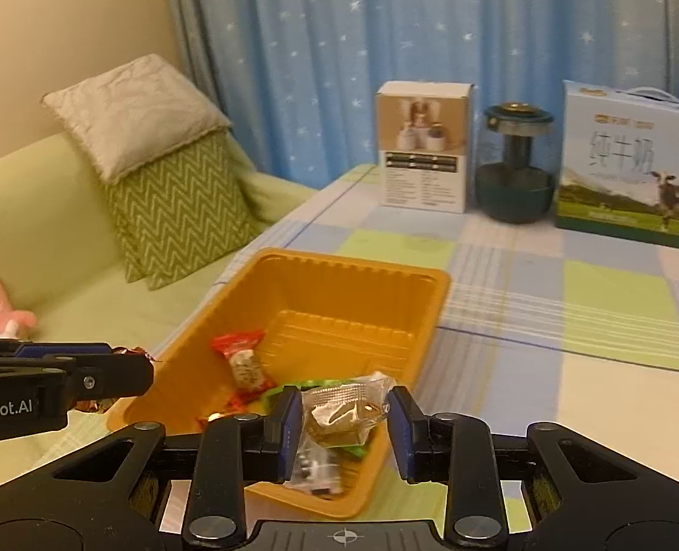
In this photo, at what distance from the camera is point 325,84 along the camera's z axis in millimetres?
1216

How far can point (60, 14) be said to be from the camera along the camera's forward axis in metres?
1.09

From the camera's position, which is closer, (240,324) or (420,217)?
(240,324)

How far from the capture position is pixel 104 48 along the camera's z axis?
1262 millimetres

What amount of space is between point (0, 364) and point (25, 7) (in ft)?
5.02

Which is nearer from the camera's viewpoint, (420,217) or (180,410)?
(180,410)

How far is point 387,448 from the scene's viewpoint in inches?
10.87

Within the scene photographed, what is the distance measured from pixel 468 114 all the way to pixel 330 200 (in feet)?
0.90

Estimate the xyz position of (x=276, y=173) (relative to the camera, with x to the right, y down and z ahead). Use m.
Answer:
(-0.220, -0.360, 1.562)

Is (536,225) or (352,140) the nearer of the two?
(536,225)

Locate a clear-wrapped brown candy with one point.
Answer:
[340, 418]

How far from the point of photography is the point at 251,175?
1396mm

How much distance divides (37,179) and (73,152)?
0.13 meters

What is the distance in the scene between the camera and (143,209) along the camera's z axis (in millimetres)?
1160

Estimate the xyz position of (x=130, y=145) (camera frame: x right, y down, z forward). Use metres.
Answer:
(-0.555, -0.348, 1.083)

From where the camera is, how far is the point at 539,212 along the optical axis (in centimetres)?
61.4

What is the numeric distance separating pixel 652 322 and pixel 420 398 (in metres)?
0.29

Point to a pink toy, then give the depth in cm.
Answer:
(5, 312), 101.6 cm

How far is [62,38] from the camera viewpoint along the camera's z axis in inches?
44.33
